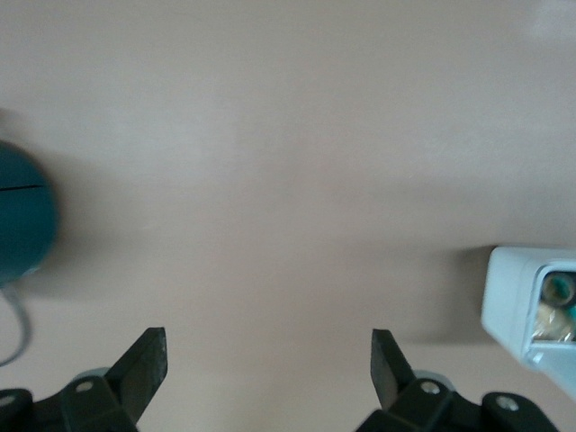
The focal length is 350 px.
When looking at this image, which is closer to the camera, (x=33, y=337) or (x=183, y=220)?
(x=183, y=220)

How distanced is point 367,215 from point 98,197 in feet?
1.394

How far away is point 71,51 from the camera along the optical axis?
514 millimetres

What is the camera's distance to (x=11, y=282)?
57.4cm

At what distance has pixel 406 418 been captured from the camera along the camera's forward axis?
3.42 inches

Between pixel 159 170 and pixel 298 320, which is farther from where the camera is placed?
pixel 298 320

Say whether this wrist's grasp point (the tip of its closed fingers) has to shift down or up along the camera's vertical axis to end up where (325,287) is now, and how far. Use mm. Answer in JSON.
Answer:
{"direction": "down", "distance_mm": 47}

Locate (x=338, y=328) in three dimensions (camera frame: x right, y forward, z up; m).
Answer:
(0.079, 0.575, -0.180)

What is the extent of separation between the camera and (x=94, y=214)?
55.3 cm

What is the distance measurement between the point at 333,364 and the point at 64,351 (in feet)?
1.508

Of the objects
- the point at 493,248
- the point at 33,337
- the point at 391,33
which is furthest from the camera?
the point at 33,337

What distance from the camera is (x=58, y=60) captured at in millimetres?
516

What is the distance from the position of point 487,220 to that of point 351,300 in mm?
248

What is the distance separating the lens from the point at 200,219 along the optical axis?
55.1cm

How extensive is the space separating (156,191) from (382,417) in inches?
20.63

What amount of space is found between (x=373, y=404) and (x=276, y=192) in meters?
0.399

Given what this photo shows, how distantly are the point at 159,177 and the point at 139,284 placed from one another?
0.180 m

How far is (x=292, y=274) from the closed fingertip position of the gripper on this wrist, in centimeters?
39.8

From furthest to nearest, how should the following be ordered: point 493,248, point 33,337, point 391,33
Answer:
1. point 33,337
2. point 493,248
3. point 391,33

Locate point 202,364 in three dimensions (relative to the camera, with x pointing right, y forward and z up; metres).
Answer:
(-0.151, 0.590, -0.247)

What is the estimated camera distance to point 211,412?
60.4cm

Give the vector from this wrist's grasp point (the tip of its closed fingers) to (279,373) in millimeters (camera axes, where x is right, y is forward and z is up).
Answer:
(-9, 425, -199)

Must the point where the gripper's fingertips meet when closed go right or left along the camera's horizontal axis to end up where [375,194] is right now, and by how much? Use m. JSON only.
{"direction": "right", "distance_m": 0.142}

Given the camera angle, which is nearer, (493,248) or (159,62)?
(159,62)

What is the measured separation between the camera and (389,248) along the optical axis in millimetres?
552

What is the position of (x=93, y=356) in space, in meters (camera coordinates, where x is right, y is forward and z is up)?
(-0.338, 0.592, -0.235)

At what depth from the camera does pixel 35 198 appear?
511 mm
